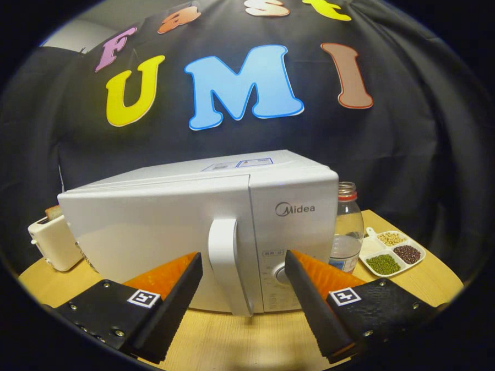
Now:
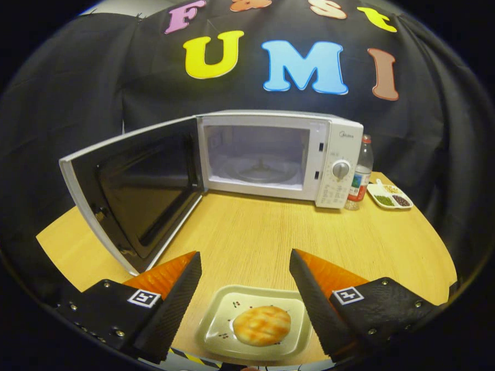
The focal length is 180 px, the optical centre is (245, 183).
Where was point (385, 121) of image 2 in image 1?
[362, 140]
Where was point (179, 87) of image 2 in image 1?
[104, 139]
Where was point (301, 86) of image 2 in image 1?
[237, 114]
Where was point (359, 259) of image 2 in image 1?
out of view
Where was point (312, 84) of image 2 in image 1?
[252, 108]
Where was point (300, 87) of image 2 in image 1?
[236, 117]
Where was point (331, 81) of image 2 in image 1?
[277, 98]
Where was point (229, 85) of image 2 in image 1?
[152, 130]
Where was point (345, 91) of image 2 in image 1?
[300, 109]
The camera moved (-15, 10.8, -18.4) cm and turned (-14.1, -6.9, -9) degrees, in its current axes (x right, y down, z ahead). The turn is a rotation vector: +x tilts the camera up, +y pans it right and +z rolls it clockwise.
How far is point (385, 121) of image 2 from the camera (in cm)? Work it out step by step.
Match in image 1: (362, 140)
Lens distortion: too large to triangulate
Depth ≈ 54.1 cm
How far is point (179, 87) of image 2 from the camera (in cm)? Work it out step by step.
Match in image 1: (104, 139)
Lens distortion: too large to triangulate
Depth ≈ 73.1 cm
